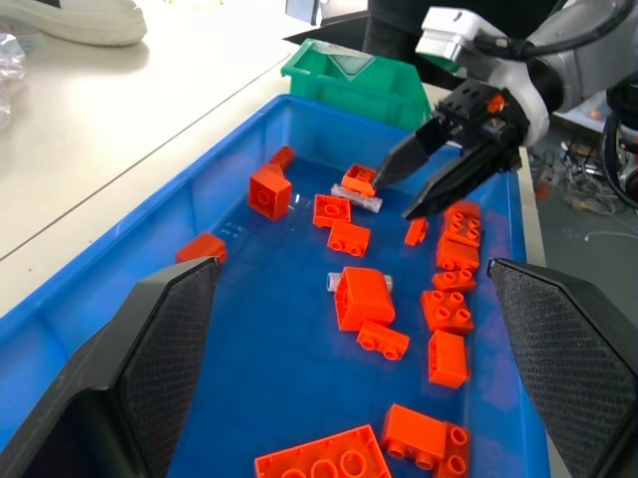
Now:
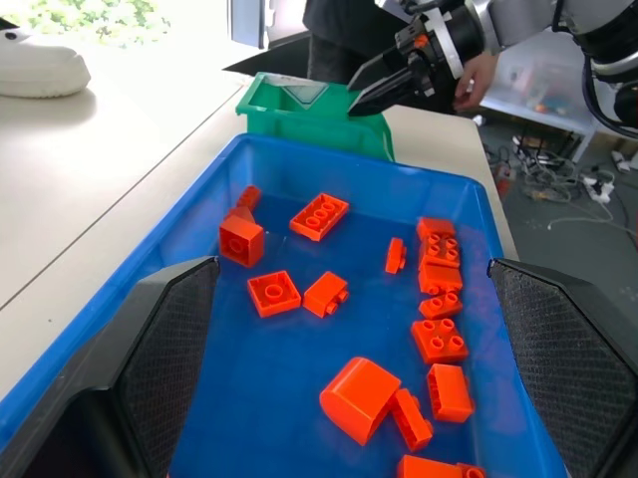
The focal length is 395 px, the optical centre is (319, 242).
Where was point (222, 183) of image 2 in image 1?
[258, 139]
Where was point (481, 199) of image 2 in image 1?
[512, 186]
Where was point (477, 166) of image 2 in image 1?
hidden
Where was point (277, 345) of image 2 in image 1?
[290, 292]
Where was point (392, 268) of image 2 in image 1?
[411, 240]
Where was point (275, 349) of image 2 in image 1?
[288, 296]
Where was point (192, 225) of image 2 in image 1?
[226, 172]
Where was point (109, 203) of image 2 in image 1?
[151, 147]
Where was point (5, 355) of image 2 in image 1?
[47, 265]
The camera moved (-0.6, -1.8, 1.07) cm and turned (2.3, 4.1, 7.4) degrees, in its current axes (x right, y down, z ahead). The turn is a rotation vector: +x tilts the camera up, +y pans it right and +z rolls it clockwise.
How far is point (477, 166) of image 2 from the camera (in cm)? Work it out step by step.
Match in image 1: hidden, so can't triangulate
Depth by eye ~ 53.0 cm
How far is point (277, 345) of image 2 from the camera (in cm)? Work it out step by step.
Match in image 1: (290, 292)
Lens distortion: small
Corrected for the turn = (290, 292) rotated by (-2.3, -4.1, -7.4) degrees = (269, 314)
Disparity in y = 314 - 345 = -31 px
Pixels from centre = 314 - 242 = 72 px
Depth = (focal length * move down - pixels from centre * move ahead) / disparity = (395 * (-1.8) - 72 * 1.07) / (-31) = (-711 - 77.04) / (-31) = -788.04 / (-31) = 25.4 cm
